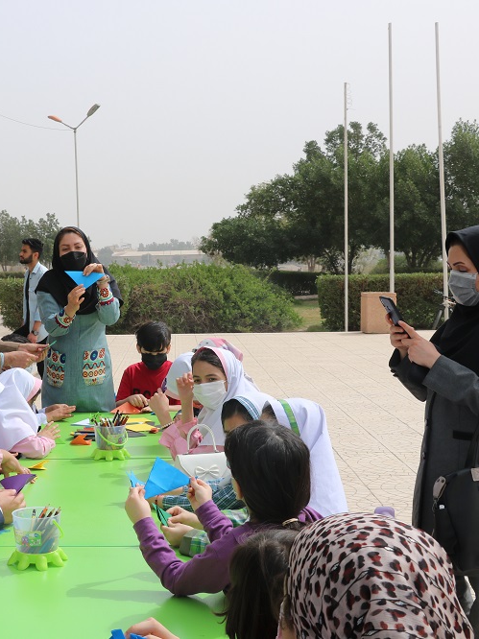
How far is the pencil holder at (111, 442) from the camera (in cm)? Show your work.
Endpoints: (111, 425), (111, 460)
Real span ≈ 15.8 cm
Apparent span = 460 − 425 = 35 px
Focal length ≈ 800 px
Distance from the camera = focal length × real span ÷ apparent span = 800 × 15.8 ÷ 35 = 361.1 cm
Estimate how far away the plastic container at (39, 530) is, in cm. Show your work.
Endpoints: (13, 531), (61, 531)
Real span ≈ 13.9 cm
Apparent span = 61 − 13 = 48 px
Distance from the camera = focal length × real span ÷ apparent span = 800 × 13.9 ÷ 48 = 231.7 cm
